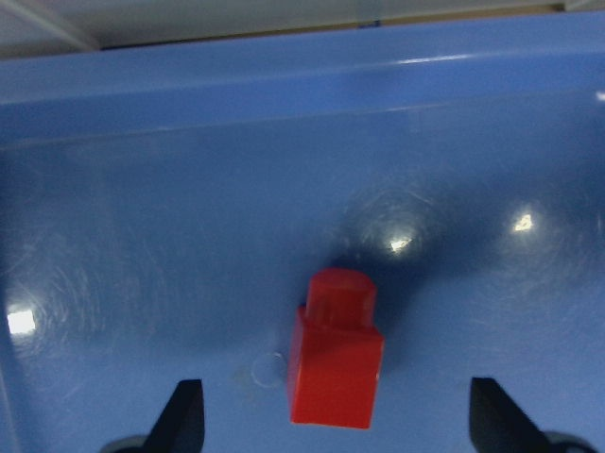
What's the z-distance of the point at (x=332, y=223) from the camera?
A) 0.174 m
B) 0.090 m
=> A
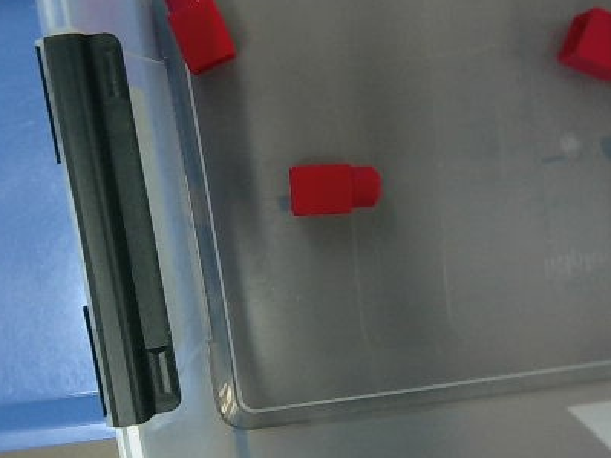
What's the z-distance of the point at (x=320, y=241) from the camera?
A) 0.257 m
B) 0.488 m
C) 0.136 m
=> B
